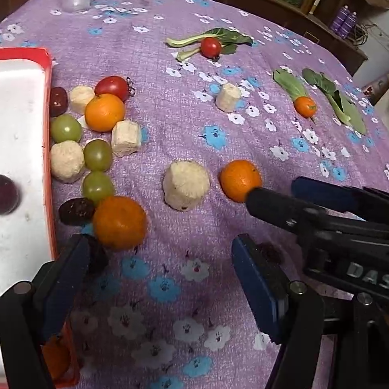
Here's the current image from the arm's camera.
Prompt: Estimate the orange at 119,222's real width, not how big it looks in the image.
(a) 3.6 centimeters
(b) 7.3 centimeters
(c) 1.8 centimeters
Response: (a) 3.6 centimeters

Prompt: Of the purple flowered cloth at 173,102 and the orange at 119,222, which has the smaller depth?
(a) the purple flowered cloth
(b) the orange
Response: (b) the orange

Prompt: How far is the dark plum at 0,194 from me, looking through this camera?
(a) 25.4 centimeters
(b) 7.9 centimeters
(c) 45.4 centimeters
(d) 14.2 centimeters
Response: (d) 14.2 centimeters

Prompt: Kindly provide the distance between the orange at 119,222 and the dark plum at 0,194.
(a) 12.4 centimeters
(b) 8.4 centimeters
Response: (b) 8.4 centimeters

